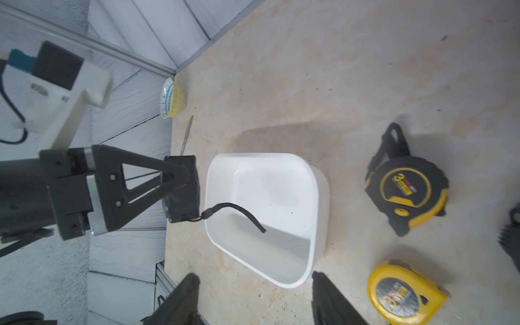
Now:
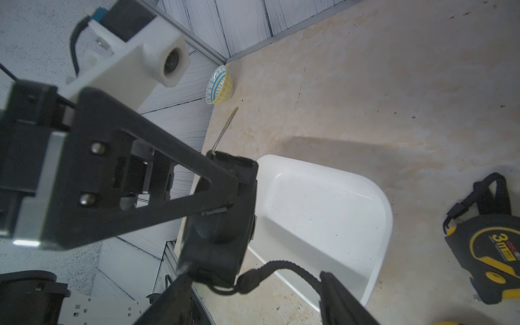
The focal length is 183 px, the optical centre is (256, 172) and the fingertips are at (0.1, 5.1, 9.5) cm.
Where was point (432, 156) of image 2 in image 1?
[350, 120]
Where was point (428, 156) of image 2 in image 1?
[346, 121]
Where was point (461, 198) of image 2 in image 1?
[375, 151]
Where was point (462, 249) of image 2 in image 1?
[377, 196]
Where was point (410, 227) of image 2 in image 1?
[345, 188]
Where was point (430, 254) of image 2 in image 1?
[362, 207]
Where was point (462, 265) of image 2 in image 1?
[379, 209]
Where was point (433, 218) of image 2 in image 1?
[359, 175]
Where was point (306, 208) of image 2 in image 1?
[264, 195]
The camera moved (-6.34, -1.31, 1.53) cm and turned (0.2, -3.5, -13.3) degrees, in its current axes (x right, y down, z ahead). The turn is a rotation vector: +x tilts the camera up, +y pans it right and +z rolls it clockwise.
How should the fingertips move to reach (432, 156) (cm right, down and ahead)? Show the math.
In image 1: (350, 120)
Lens distortion: small
With the camera's turn undone = (350, 120) rotated by (-0.2, 3.5, 13.3) degrees = (374, 144)
Disparity in x = 374 - 432 = -58 px
Pixels from centre = 374 - 256 = 118 px
Depth = (focal length × move right - pixels from centre × move ahead) / disparity = (183 × (-6.34) - 118 × 1.53) / (-58) = (-1160.22 - 180.54) / (-58) = -1340.76 / (-58) = 23.1 cm
Right of the camera ≈ 22.4 cm
Down from the camera ≈ -1.9 cm
Offset = (right, down, depth) - fingertips = (22.4, -1.9, 23.1) - (0.1, 5.1, 9.5) = (22.3, -7.0, 13.6) cm
Would closing now pinch that exact spot? no
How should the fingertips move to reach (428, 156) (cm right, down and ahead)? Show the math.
In image 1: (346, 121)
Lens distortion: small
With the camera's turn undone = (346, 121) rotated by (-0.2, 3.5, 13.3) degrees = (370, 144)
Disparity in x = 370 - 428 = -58 px
Pixels from centre = 370 - 256 = 114 px
Depth = (focal length × move right - pixels from centre × move ahead) / disparity = (183 × (-6.34) - 114 × 1.53) / (-58) = (-1160.22 - 174.42) / (-58) = -1334.64 / (-58) = 23.0 cm
Right of the camera = (x - centre x) × depth / focal length = (428 - 256) × 23.0 / 183 = 21.6 cm
Down from the camera = (y - centre y) × depth / focal length = (156 - 172) × 23.0 / 183 = -2.0 cm
Offset = (right, down, depth) - fingertips = (21.6, -2.0, 23.0) - (0.1, 5.1, 9.5) = (21.5, -7.1, 13.5) cm
Would closing now pinch that exact spot? no
